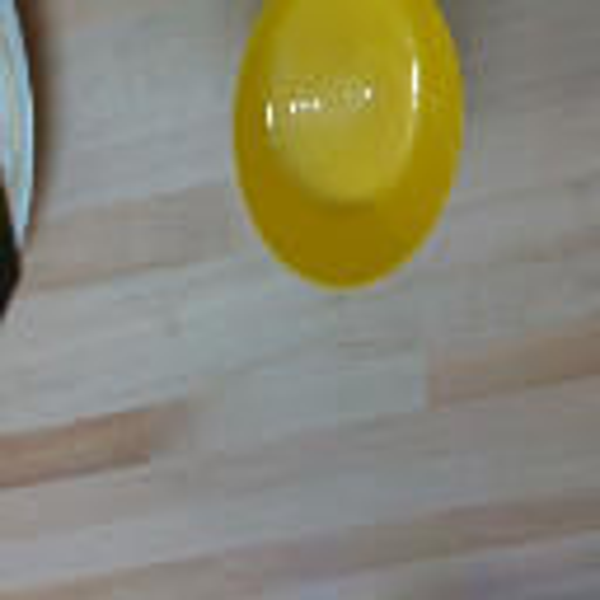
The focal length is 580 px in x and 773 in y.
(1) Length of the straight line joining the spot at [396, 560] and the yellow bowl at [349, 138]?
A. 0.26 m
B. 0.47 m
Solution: A
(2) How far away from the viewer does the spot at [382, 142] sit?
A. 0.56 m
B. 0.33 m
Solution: B
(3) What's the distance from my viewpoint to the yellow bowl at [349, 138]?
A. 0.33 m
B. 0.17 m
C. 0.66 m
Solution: A
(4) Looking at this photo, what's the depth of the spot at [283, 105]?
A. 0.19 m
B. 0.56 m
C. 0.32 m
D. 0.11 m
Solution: C
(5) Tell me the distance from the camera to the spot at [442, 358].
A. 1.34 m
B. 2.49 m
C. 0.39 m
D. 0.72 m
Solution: C
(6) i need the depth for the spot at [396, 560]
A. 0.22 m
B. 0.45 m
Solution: B
